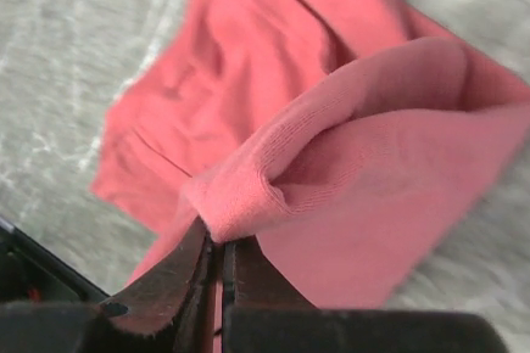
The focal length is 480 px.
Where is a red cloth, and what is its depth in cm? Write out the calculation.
Location: (244, 111)
Endpoints: (169, 47), (423, 256)
Size in pixels = sqrt((423 - 169)^2 + (256 - 47)^2) = 329 px
Actual size ≈ 22.5 cm
Depth = focal length * actual size / size in pixels = 480 * 22.5 / 329 = 32.8 cm
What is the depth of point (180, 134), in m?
0.349
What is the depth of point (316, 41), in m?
0.287
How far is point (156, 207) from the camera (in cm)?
38.0
